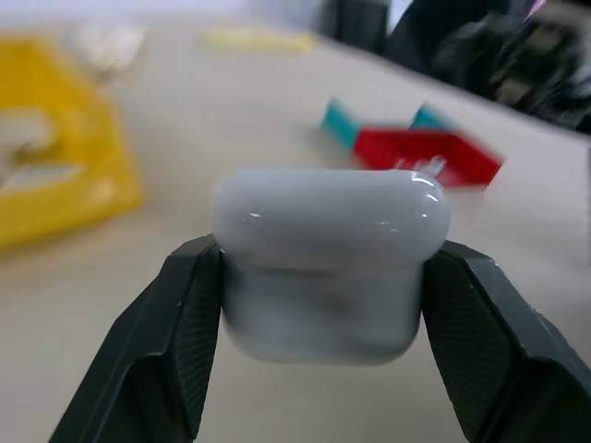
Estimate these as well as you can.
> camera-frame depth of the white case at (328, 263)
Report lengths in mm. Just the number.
78
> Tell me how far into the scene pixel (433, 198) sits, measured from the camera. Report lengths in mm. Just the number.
77
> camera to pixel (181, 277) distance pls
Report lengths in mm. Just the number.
71
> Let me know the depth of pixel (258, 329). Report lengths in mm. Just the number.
86
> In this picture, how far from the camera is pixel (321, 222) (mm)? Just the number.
75
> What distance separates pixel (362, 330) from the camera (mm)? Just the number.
84
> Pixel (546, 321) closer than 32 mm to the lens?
no
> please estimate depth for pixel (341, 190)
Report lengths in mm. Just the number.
77
